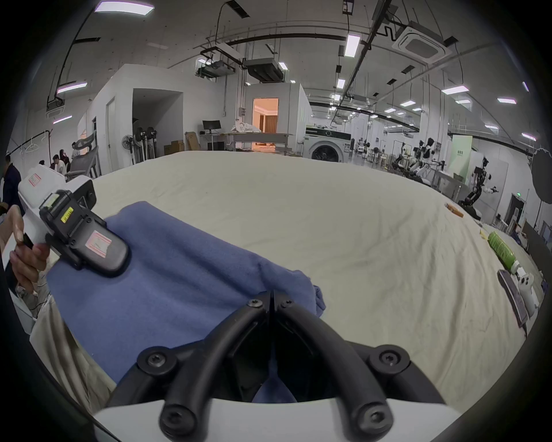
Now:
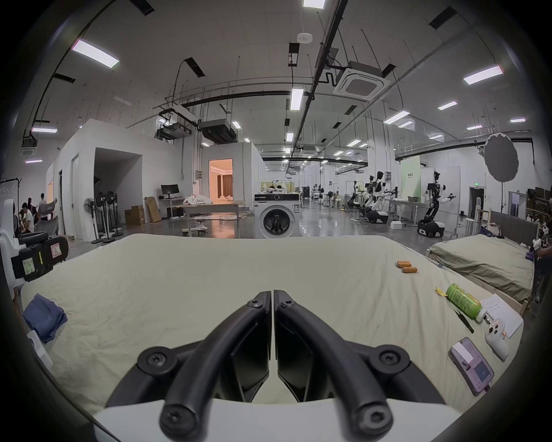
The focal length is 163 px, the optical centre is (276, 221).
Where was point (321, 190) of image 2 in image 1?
[366, 144]
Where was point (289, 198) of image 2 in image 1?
[341, 136]
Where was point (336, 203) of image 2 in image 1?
[380, 161]
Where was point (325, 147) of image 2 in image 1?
[377, 102]
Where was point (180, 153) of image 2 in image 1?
[222, 90]
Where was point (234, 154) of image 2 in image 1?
[281, 94]
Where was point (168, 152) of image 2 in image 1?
[210, 90]
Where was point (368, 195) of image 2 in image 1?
[415, 160]
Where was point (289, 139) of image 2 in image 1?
[340, 86]
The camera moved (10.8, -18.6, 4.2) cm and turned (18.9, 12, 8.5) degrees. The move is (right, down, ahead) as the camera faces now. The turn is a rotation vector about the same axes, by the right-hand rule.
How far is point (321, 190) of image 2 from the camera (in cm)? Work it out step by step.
Match in image 1: (366, 144)
Lens distortion: too large to triangulate
Depth: about 759.8 cm
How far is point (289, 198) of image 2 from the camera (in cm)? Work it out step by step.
Match in image 1: (341, 136)
Lens distortion: too large to triangulate
Depth: about 206.6 cm
